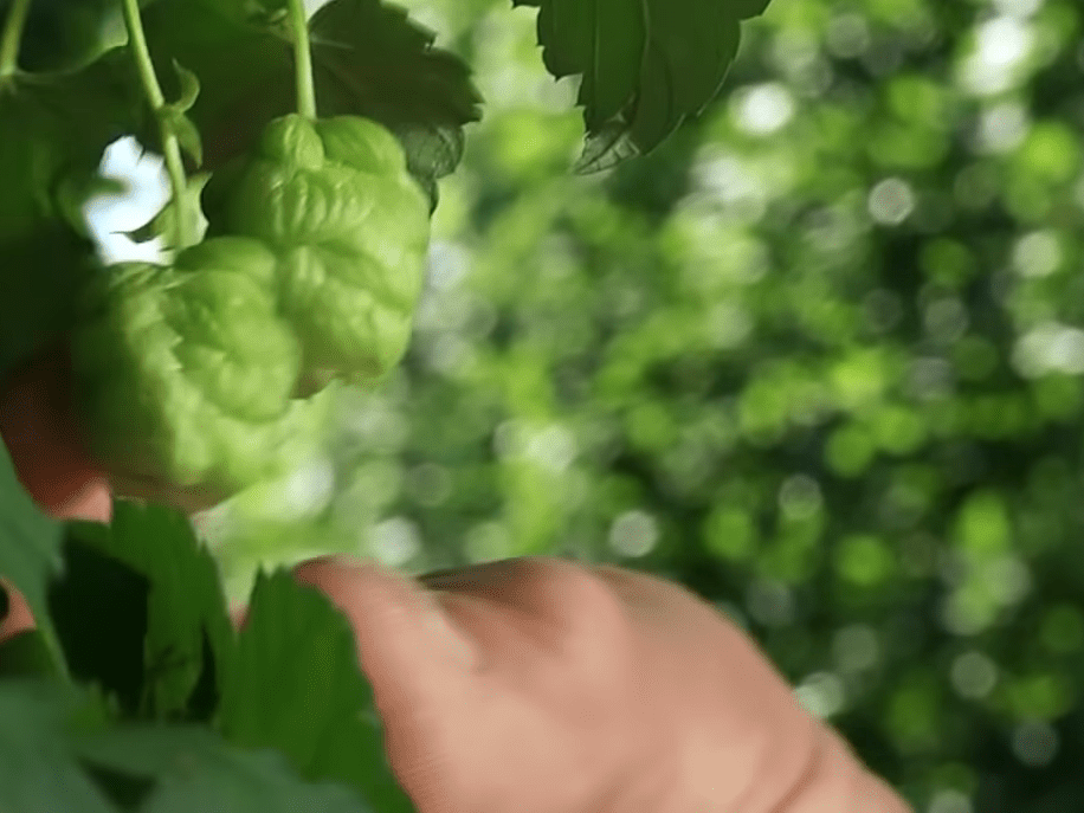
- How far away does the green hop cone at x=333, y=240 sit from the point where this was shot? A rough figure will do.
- 20 in
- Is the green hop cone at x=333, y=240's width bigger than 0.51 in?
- yep
